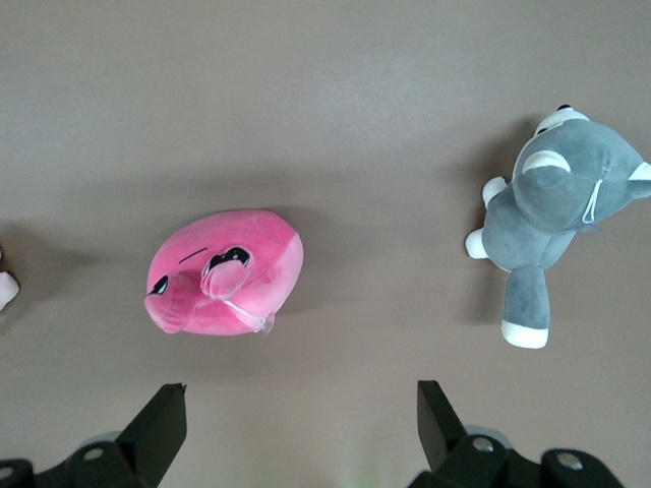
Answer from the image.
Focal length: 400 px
the toy at pixel (222, 277) width across ... 6.4 inches
depth of the toy at pixel (222, 277) ... 14.0 inches
